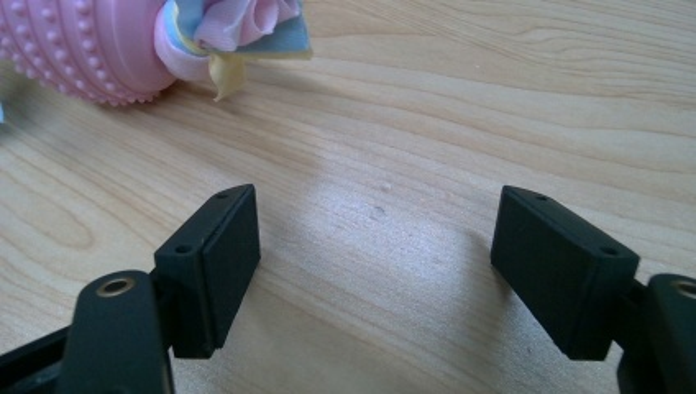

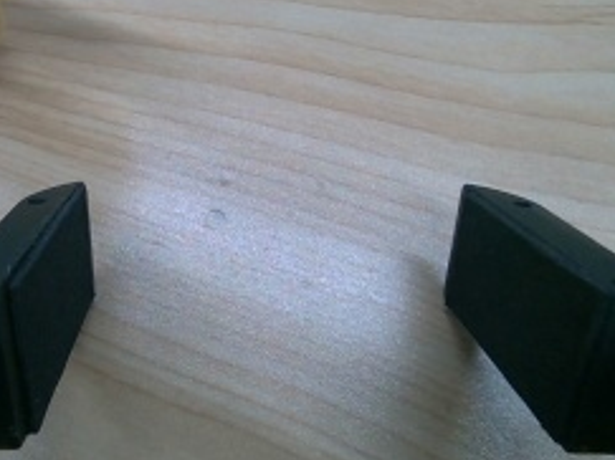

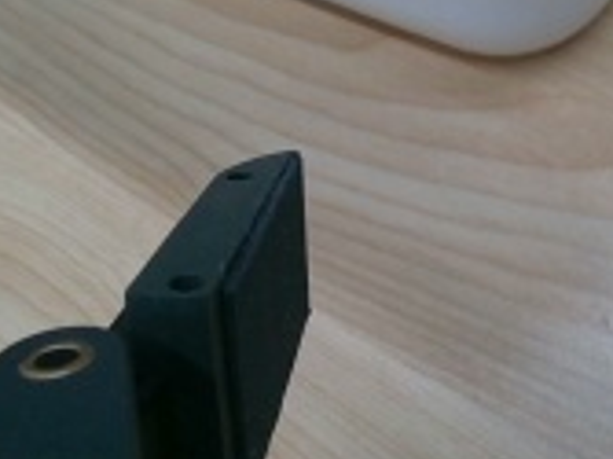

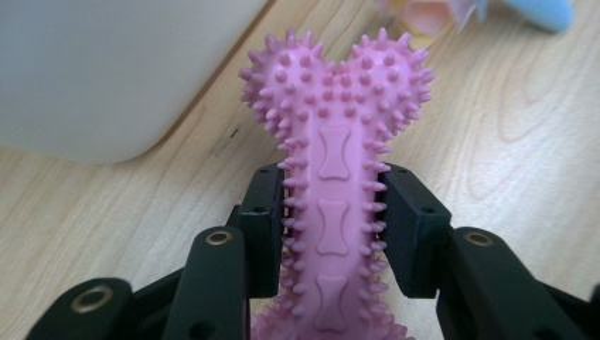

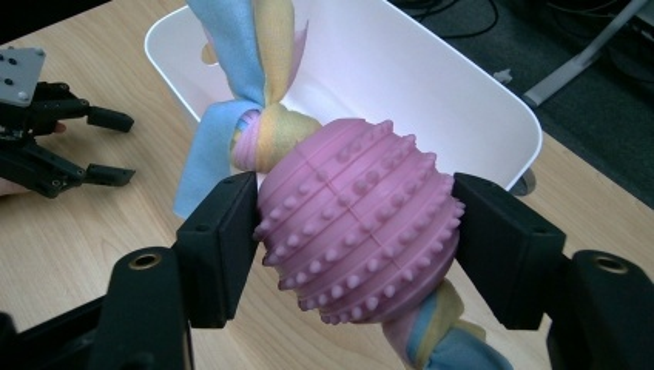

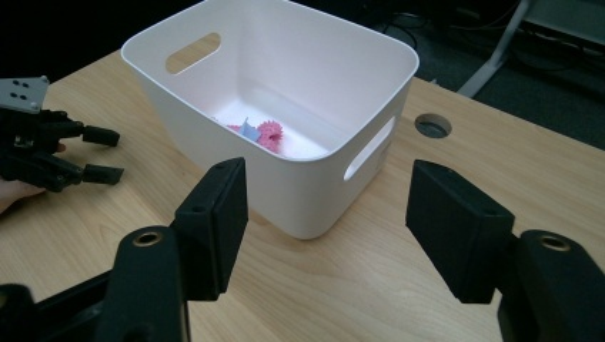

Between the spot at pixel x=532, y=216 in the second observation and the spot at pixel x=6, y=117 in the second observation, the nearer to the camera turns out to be the spot at pixel x=532, y=216 in the second observation.
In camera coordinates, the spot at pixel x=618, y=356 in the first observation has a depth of 8.3 cm.
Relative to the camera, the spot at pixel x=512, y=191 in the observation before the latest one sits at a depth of 37.5 cm.
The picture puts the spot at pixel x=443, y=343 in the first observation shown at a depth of 9.2 cm.
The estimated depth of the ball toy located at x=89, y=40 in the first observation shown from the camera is 9.5 cm.
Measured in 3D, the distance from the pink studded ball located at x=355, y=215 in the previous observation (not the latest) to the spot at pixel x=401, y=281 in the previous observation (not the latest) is 1.9 cm.
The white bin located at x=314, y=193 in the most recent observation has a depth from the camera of 24.3 cm.
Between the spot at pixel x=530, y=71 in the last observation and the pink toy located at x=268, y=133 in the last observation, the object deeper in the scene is the spot at pixel x=530, y=71 in the last observation.
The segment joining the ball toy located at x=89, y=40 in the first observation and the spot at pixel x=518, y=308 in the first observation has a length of 13.6 cm.
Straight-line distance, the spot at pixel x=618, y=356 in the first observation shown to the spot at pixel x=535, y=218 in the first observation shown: 4.1 cm.
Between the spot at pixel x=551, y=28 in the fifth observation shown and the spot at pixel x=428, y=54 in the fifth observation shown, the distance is 167.2 cm.
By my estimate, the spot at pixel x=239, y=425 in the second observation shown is 9.4 cm from the camera.
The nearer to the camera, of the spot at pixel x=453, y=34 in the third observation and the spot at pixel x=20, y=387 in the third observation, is the spot at pixel x=20, y=387 in the third observation.
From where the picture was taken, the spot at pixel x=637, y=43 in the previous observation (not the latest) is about 150.4 cm away.
